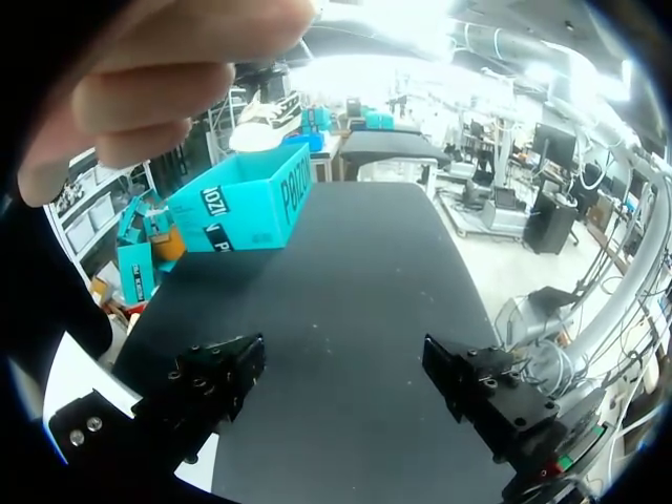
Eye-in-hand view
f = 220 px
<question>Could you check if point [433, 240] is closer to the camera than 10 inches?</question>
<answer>Nope.</answer>
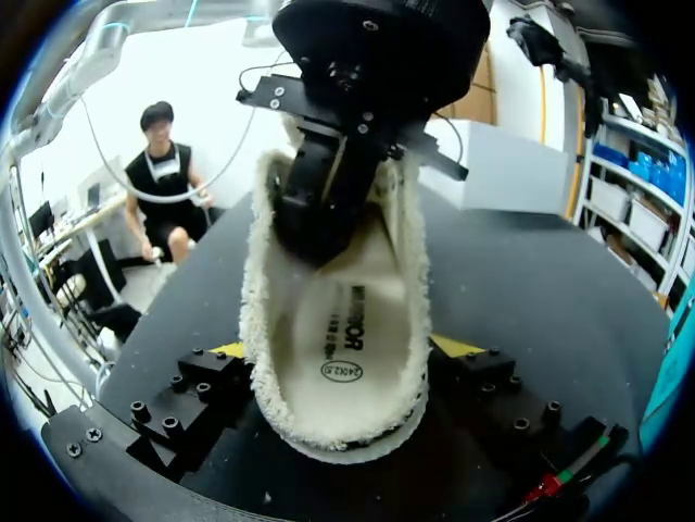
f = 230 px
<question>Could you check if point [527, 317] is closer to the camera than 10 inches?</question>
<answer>Yep.</answer>
